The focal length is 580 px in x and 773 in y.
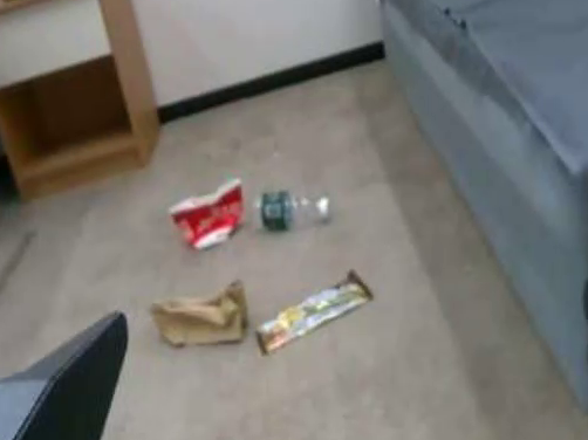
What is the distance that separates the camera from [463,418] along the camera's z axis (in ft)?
2.520

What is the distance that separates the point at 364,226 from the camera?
1218 mm

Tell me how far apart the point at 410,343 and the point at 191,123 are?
1307mm

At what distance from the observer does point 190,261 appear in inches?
50.53

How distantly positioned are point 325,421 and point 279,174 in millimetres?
775

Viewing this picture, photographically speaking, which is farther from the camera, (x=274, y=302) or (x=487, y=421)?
(x=274, y=302)

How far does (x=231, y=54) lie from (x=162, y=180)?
20.81 inches

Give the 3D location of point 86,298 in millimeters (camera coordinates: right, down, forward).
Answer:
(-452, 130, 1265)

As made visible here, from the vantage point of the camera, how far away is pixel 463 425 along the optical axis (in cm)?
75.8

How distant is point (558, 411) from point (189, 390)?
1.850ft

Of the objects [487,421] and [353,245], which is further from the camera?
[353,245]

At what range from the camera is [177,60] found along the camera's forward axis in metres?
2.041

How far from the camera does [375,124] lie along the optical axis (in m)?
1.626

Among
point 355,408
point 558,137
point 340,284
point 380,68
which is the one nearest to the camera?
point 558,137

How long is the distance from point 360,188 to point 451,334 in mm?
500

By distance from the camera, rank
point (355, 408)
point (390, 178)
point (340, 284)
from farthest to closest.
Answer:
point (390, 178) > point (340, 284) > point (355, 408)

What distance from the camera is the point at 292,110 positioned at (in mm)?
1897

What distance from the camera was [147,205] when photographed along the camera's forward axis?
62.00 inches

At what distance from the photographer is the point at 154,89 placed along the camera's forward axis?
6.771 feet

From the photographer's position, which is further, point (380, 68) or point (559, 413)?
point (380, 68)

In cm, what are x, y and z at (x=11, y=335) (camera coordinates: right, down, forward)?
(-59.7, 18.4, 122.7)

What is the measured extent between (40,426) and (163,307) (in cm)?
99.0

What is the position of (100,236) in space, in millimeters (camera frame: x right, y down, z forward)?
(-499, 34, 1502)
